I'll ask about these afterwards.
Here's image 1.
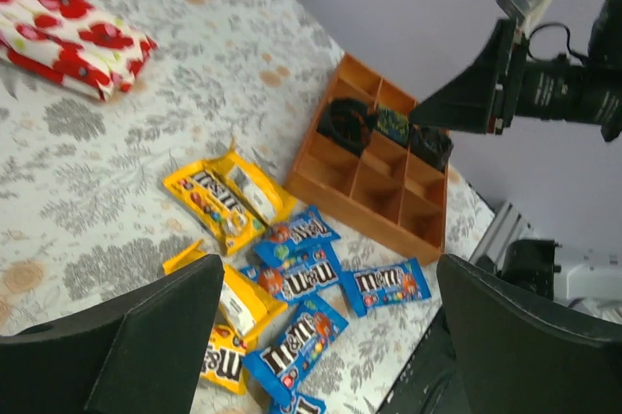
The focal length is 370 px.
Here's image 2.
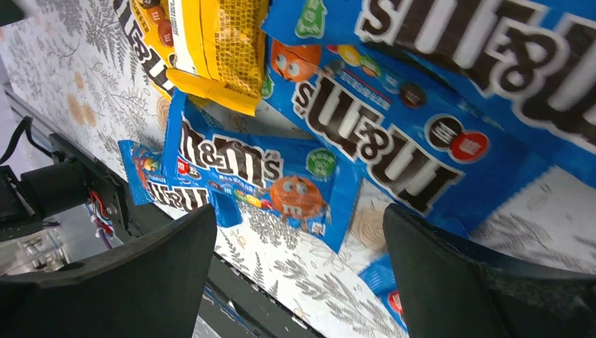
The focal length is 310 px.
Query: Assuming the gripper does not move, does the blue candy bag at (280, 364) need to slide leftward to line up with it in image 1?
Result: No.
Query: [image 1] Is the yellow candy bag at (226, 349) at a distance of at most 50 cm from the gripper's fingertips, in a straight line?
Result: Yes.
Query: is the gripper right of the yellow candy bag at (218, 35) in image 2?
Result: Yes.
